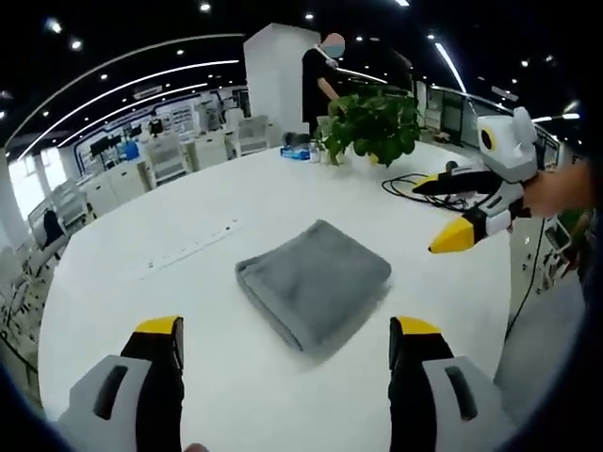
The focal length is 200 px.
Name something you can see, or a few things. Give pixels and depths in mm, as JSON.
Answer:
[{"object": "table", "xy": [188, 235], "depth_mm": 431}, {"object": "towel", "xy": [314, 282], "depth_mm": 262}, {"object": "compact folded rectangle mid-table", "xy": [141, 311], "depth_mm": 252}]

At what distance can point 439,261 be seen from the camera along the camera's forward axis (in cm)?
31.5

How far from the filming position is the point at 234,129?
2403mm

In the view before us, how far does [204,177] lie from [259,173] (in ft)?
0.83

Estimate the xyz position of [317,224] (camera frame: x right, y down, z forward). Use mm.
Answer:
(39, -9, 355)

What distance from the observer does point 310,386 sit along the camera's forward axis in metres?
0.18

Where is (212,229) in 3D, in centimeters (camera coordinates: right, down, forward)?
(-19.9, -0.1, 44.8)

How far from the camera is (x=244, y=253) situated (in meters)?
0.37

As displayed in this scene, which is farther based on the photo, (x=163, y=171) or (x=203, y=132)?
(x=203, y=132)

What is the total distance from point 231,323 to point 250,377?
86 millimetres

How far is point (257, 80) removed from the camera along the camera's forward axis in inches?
117.22

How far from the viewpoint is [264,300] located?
0.24 meters

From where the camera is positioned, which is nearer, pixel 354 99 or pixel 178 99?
pixel 354 99

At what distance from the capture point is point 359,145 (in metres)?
0.57

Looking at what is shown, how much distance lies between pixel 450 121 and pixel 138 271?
7.02 metres

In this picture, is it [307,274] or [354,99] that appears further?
[354,99]

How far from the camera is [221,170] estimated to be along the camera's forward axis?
823mm

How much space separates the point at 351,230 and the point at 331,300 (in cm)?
21.3
